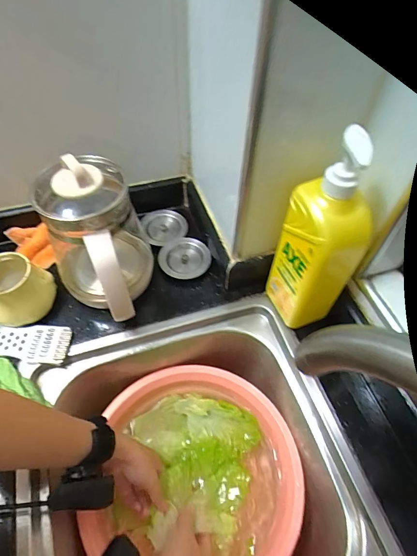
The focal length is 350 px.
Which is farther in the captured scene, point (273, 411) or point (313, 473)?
point (273, 411)

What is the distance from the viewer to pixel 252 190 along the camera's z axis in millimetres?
459

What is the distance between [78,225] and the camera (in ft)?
1.317

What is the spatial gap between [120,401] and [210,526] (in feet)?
0.717

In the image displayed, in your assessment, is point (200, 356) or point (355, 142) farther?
point (200, 356)

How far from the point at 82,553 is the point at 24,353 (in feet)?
0.863

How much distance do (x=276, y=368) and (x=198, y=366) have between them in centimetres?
13.0

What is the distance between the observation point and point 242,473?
0.521m

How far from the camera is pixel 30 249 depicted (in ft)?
1.894

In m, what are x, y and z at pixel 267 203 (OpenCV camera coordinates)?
(0.083, -0.106, 0.491)

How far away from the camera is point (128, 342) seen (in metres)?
0.515

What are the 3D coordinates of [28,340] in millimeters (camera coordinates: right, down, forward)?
(-256, 88, 494)

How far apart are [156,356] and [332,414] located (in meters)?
0.288

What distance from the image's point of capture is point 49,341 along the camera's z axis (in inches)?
19.57

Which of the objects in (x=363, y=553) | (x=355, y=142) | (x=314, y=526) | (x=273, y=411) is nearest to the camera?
(x=355, y=142)

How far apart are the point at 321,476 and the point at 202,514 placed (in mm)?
177

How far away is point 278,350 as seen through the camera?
1.722 ft

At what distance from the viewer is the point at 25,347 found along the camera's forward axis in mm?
489

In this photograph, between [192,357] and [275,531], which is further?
[192,357]

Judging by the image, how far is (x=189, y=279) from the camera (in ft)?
1.860

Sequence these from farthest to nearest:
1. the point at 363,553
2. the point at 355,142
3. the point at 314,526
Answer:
the point at 314,526 > the point at 363,553 > the point at 355,142

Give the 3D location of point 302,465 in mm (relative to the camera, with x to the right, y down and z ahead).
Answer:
(136, 272, 503)

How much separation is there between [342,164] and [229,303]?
0.889 ft
